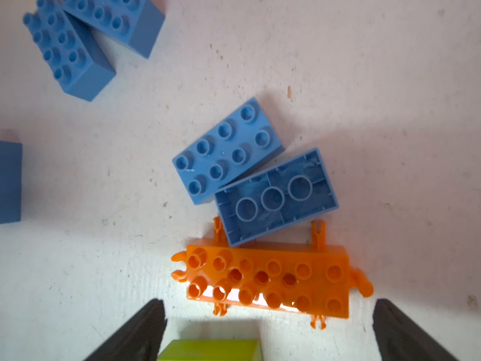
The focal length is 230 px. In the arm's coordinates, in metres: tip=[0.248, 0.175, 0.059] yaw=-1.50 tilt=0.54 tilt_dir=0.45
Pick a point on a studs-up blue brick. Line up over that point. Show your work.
Studs-up blue brick: pixel (242, 142)
Spot straight below the gripper: (282, 282)
Error right in the image ≈ -0.024 m
Error up in the image ≈ 0.074 m
Image right, in the arm's axes = (cos(yaw), sin(yaw)) = (cos(-1.50), sin(-1.50)) = (0.071, -0.997)
Image up, in the arm's axes = (-sin(yaw), cos(yaw)) = (0.997, 0.071)
Move = error right × image right + error up × image up = -0.024 × (0.071, -0.997) + 0.074 × (0.997, 0.071) = (0.072, 0.029) m
Goal = tip + move = (0.248, 0.175) + (0.072, 0.029) = (0.320, 0.204) m
Distance to move = √(0.072² + 0.029²) = 0.078 m
Lined up to begin with (within 0.02 m)? 0.078 ≥ 0.02, so no
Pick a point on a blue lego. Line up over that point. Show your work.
Blue lego: pixel (83, 71)
Spot straight below the gripper: (282, 282)
Error right in the image ≈ -0.140 m
Error up in the image ≈ 0.123 m
Image right, in the arm's axes = (cos(yaw), sin(yaw)) = (cos(-1.50), sin(-1.50)) = (0.071, -0.997)
Image up, in the arm's axes = (-sin(yaw), cos(yaw)) = (0.997, 0.071)
Move = error right × image right + error up × image up = -0.140 × (0.071, -0.997) + 0.123 × (0.997, 0.071) = (0.113, 0.148) m
Goal = tip + move = (0.248, 0.175) + (0.113, 0.148) = (0.361, 0.323) m
Distance to move = √(0.113² + 0.148²) = 0.186 m
Lined up to begin with (within 0.02 m)? 0.186 ≥ 0.02, so no
